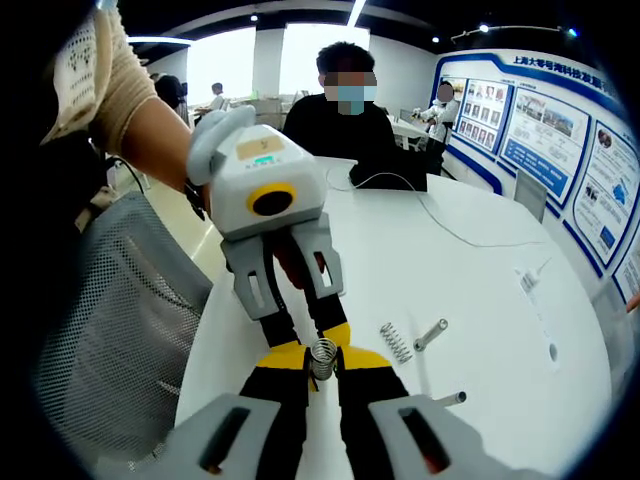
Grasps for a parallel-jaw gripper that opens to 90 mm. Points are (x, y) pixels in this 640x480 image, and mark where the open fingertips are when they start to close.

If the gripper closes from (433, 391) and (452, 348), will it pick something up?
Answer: No

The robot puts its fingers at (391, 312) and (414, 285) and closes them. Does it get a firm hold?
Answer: No

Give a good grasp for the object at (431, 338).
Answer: [[417, 321], [443, 350]]

